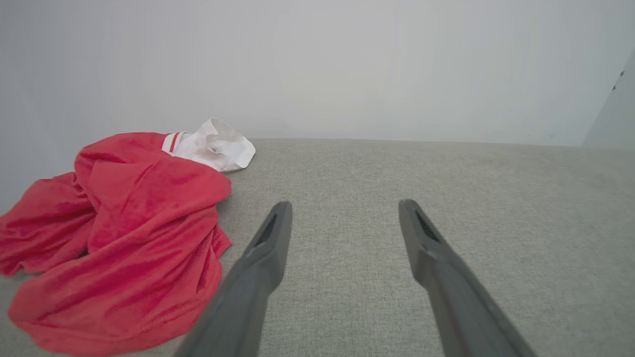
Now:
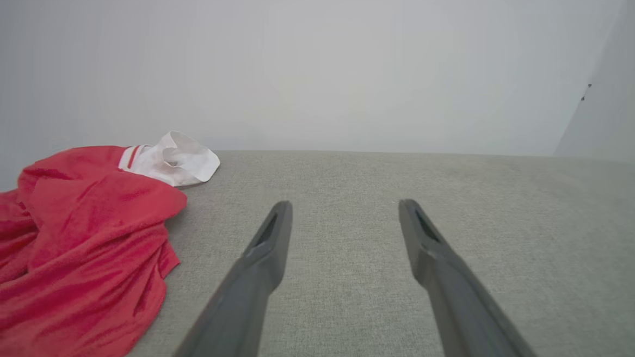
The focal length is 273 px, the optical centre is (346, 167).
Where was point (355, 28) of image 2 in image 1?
[384, 15]
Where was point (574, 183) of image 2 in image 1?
[610, 173]
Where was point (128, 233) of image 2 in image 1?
[185, 214]
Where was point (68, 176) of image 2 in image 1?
[122, 160]
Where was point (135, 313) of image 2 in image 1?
[197, 291]
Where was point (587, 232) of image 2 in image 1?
[628, 222]
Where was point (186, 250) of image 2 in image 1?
[236, 233]
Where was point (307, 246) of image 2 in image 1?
[351, 231]
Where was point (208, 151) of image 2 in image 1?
[243, 139]
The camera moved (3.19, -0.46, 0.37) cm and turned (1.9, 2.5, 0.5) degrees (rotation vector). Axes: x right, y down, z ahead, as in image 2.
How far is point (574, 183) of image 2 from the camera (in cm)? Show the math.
Same point in image 1: (610, 173)
Lens distortion: too large to triangulate
Estimated depth ≈ 40.9 cm
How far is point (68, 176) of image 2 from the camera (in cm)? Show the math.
Same point in image 1: (122, 160)
Lens distortion: too large to triangulate
Estimated depth ≈ 23.5 cm
